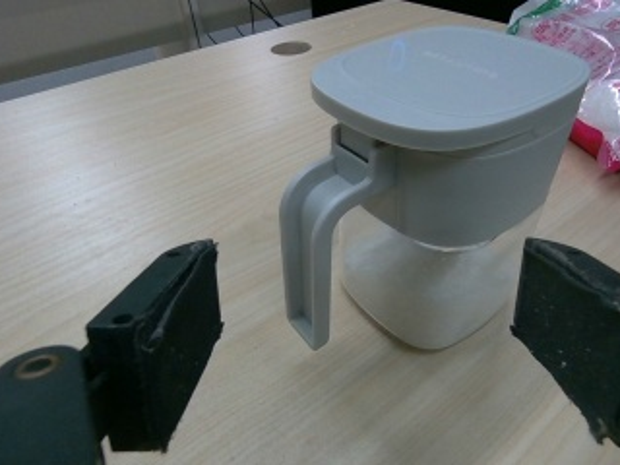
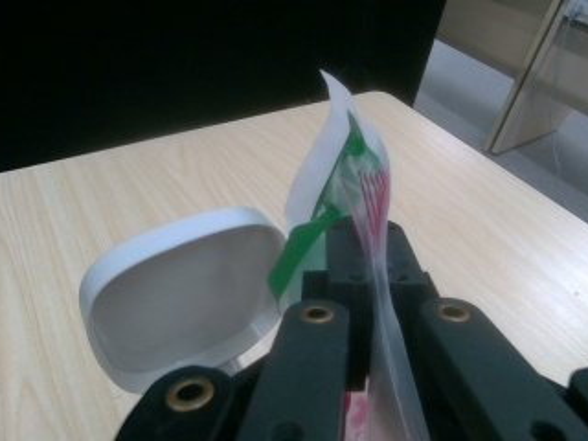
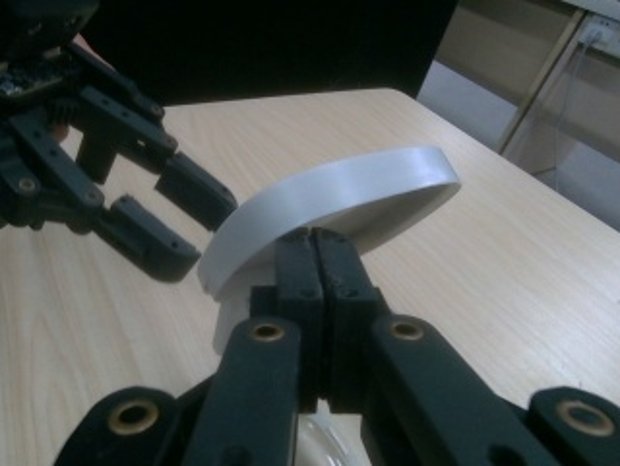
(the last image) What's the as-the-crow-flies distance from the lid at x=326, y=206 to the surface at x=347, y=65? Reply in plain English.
Approximately 119.1cm.
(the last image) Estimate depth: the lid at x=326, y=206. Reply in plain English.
It's about 11.0cm away.
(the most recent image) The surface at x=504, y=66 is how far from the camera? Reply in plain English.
The camera is 165.7cm from the surface at x=504, y=66.
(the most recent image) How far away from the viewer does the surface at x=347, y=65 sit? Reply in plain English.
120.2cm from the camera.
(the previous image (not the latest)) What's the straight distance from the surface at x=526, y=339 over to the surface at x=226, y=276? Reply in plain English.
roughly 28.5cm
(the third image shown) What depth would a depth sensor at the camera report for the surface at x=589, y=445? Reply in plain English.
Estimated at 5.1cm.
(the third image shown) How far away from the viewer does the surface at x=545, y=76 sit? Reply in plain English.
Approximately 154.6cm.
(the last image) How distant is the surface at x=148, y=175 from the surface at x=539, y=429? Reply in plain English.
They're about 35.8cm apart.
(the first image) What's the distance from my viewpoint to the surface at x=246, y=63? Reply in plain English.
47.9cm or so.
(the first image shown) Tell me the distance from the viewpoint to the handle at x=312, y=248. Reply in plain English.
Roughly 13.2cm from the viewpoint.
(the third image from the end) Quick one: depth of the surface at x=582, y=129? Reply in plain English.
About 28.0cm.
